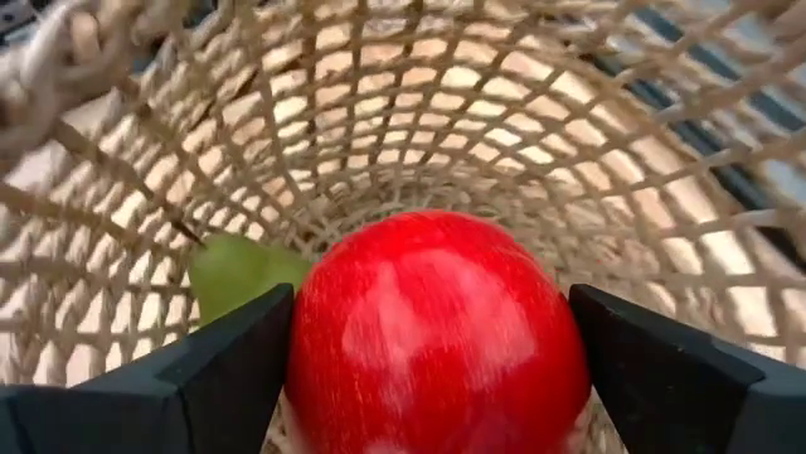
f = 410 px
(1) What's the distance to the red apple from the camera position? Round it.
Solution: 3 inches, roughly.
